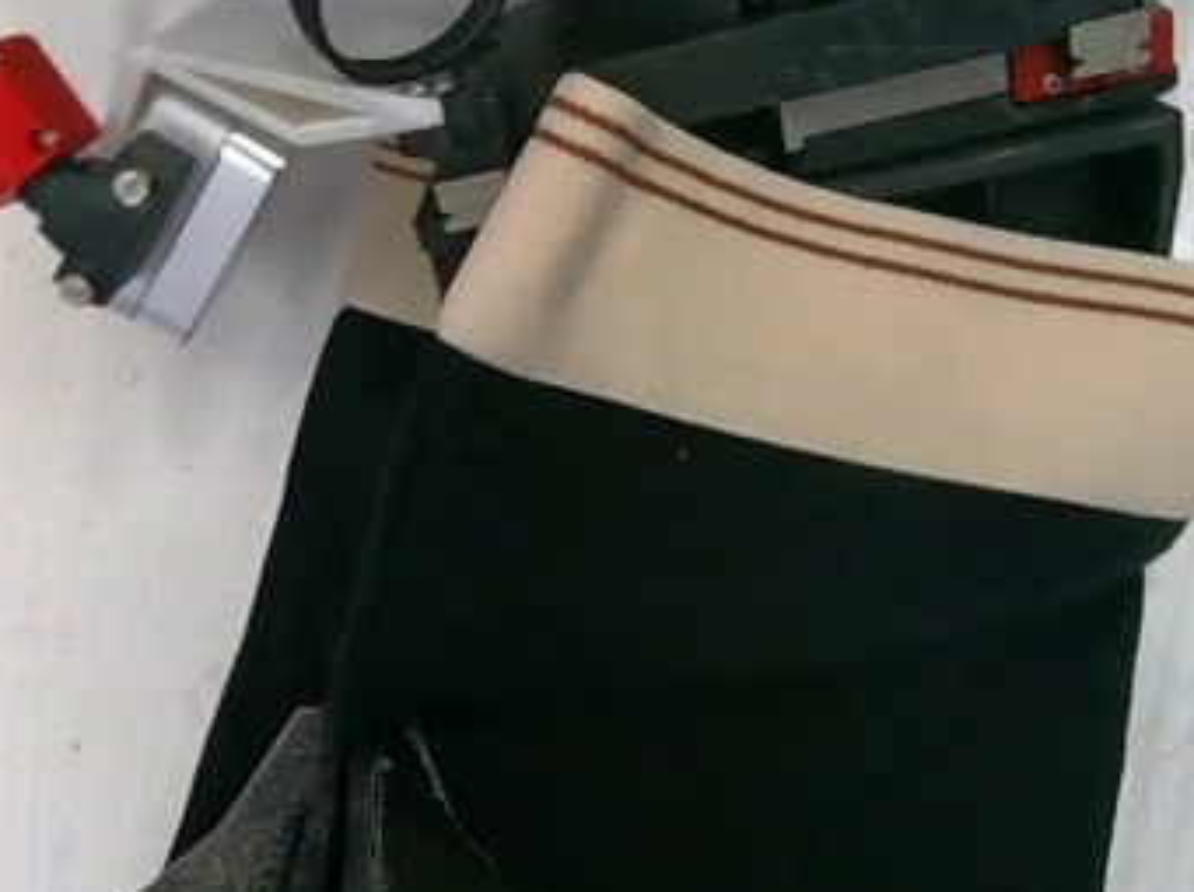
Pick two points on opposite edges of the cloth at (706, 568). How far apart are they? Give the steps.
Real size ≈ 14.7 cm
Opposite edges: (295, 446), (1130, 695)
Size in pixels = √((1130 − 295)² + (695 − 446)²) = 871 px
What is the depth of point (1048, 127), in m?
0.171
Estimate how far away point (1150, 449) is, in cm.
17.8
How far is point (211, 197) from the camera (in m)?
0.192
